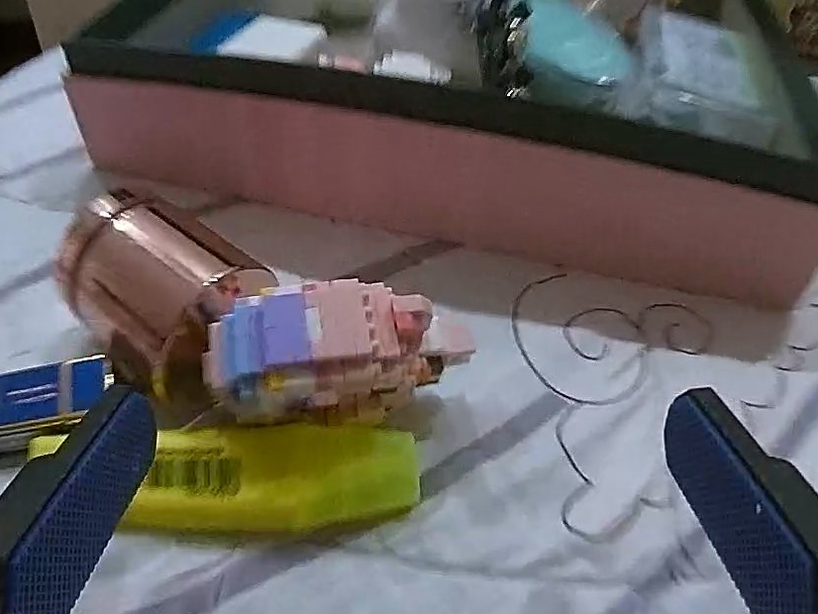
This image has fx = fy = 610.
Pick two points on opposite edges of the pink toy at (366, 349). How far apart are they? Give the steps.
Real size ≈ 6.2 cm
Endpoints: (207, 351), (472, 349)
Size in pixels = √((472 − 207)² + (351 − 349)²) = 265 px
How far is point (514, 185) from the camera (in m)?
0.179
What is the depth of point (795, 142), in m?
0.186
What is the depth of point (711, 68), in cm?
22.8
